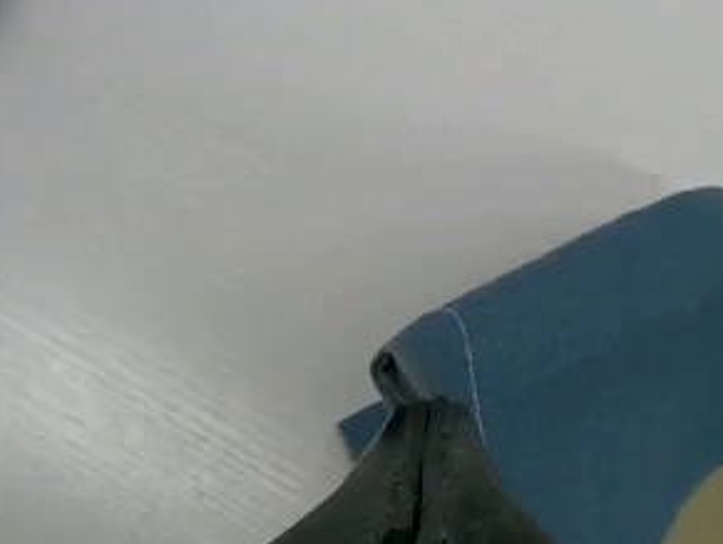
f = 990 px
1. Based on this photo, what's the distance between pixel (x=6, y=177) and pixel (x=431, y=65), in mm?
About 177 mm.
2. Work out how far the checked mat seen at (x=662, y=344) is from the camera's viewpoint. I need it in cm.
About 27.6 cm.
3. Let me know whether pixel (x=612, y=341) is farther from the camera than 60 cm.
Nope.
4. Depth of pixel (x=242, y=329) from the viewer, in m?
About 0.381 m.
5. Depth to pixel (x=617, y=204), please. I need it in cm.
About 40.4 cm.
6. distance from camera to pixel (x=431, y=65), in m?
About 0.423 m.
